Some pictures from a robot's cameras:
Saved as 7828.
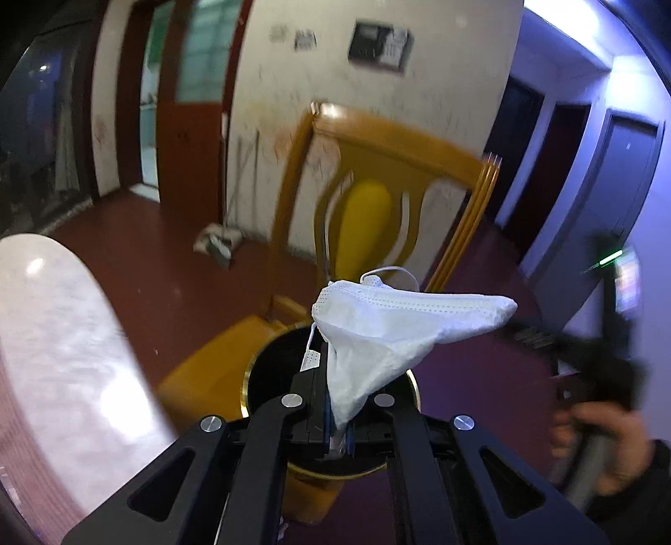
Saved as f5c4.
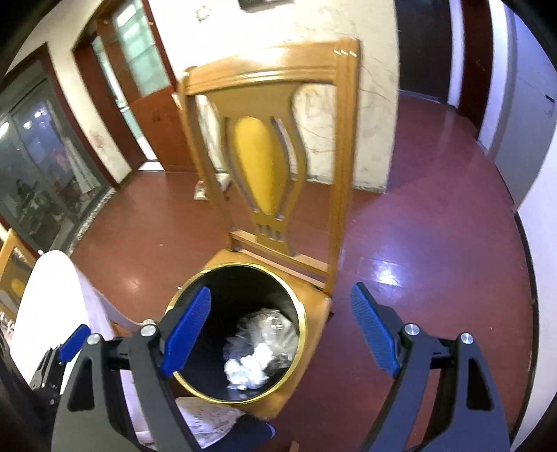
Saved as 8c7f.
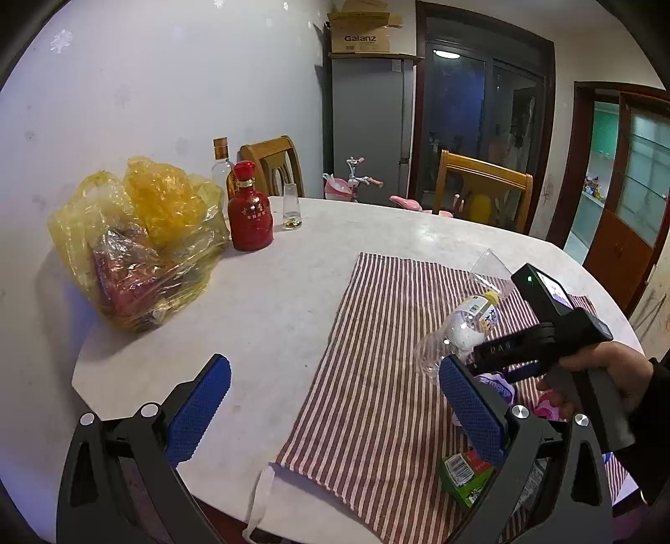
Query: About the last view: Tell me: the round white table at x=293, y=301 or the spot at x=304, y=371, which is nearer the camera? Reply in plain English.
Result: The spot at x=304, y=371 is in front.
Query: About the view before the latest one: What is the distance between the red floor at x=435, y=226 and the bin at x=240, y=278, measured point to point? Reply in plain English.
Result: 121.8 cm
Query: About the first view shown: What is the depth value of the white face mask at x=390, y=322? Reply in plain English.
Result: About 9.0 cm.
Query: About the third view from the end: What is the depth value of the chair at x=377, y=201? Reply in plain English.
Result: Looks like 47.4 cm.
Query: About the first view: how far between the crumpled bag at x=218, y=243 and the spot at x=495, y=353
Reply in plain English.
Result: That's roughly 186.4 cm.
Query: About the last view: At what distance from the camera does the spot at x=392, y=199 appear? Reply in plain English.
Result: 158.9 cm.
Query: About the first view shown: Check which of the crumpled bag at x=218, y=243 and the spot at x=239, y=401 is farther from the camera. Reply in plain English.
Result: The crumpled bag at x=218, y=243 is the farther one.
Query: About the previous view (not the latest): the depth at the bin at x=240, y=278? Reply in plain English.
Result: The camera is 38.8 cm from the bin at x=240, y=278.
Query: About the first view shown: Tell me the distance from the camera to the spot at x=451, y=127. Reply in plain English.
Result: Close to 91.4 cm.
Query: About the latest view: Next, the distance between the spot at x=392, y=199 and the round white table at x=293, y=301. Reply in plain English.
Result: Approximately 137.5 cm.
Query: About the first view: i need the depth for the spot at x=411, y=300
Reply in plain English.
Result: The spot at x=411, y=300 sits about 9.8 cm away.
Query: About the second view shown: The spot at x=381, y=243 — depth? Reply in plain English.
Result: Roughly 107.3 cm from the viewpoint.
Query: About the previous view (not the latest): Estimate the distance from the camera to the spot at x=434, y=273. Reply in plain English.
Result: The camera is 89.1 cm from the spot at x=434, y=273.
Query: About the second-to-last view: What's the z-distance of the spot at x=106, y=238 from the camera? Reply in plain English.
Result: I'd estimate 161.1 cm.
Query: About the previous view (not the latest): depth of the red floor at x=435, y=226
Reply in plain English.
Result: Somewhere near 105.1 cm.
